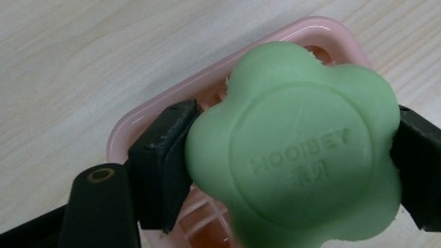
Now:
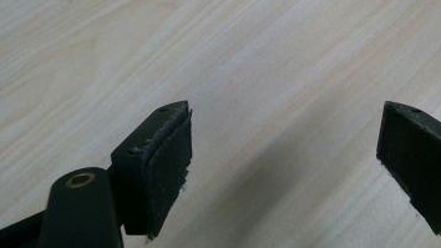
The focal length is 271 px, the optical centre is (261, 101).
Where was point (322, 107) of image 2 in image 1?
out of view
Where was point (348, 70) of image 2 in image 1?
out of view
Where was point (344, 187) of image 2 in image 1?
out of view
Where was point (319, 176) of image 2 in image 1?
out of view
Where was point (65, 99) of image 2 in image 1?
out of view
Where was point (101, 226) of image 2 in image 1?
on the gripper
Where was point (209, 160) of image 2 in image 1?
out of view
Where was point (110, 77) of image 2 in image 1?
out of view
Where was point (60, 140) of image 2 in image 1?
out of view
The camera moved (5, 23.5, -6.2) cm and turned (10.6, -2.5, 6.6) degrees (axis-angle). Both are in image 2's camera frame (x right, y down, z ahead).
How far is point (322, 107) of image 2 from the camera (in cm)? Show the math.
Match in image 1: out of view, so can't triangulate
Depth ~ 15.3 cm
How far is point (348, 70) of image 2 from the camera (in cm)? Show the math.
Match in image 1: out of view, so can't triangulate
Depth ~ 15.9 cm
